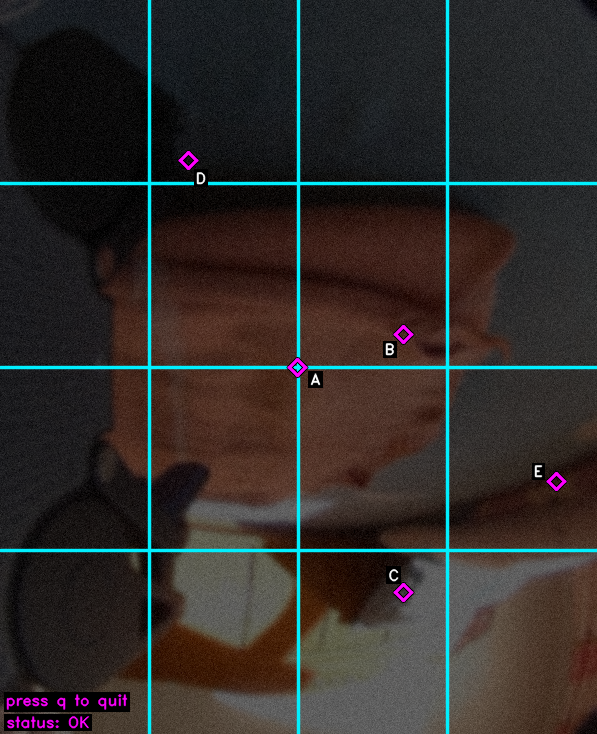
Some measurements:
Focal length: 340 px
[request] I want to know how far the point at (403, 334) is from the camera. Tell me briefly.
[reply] Approximately 4.9 inches.
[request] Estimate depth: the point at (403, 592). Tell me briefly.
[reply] About 28.7 inches from the camera.
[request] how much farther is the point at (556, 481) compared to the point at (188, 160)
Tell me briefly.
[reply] Something like 15.3 inches.
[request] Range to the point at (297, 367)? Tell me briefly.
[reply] About 6.0 inches from the camera.
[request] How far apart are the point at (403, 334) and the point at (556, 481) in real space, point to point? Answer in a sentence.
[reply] I'd say 25.2 inches.
